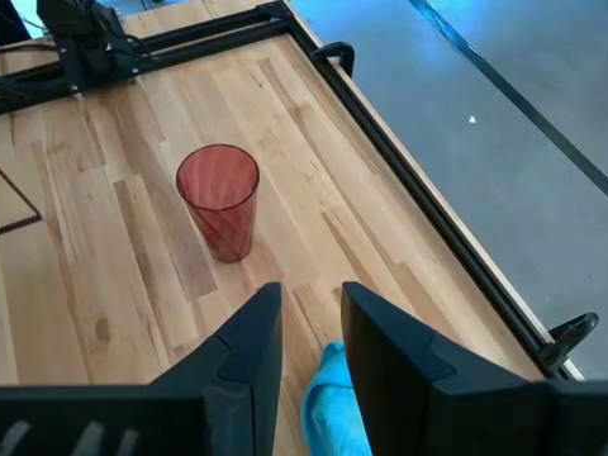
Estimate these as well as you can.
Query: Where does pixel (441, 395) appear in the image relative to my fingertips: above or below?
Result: below
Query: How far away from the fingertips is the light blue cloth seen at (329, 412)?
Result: about 36.9 centimetres
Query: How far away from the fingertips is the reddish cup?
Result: about 39.7 centimetres
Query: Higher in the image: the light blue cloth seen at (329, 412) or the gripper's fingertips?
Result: the gripper's fingertips
